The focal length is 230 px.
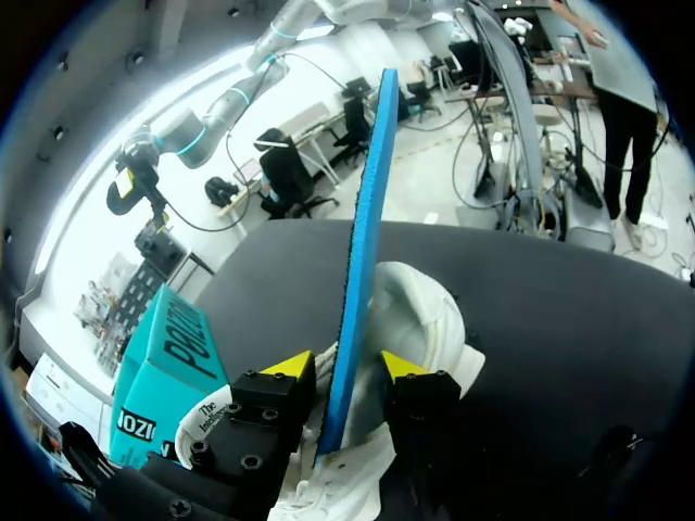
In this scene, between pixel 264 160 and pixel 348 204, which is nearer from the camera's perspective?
pixel 264 160

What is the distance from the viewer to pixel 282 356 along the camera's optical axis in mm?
301

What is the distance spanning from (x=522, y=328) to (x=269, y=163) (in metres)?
2.120

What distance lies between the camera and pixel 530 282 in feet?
0.591

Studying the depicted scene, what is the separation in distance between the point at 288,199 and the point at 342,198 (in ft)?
2.050

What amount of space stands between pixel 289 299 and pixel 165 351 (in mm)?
231

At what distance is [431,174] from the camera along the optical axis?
1904 mm

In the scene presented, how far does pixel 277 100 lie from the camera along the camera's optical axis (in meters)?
2.721

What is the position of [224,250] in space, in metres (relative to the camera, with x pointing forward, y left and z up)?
(2.758, 1.678, 0.229)

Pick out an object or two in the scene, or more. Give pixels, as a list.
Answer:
- blue insole [359,238]

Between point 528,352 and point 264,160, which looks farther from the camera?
point 264,160

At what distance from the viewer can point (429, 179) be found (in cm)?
186.7

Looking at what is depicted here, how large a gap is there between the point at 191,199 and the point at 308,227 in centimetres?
272.3

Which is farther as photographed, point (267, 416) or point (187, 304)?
point (187, 304)

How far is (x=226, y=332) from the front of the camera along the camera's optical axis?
43.2cm

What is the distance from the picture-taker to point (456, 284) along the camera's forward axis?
0.765ft

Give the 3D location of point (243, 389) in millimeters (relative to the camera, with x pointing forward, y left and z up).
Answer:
(72, 40, -47)

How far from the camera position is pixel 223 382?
11.99 inches
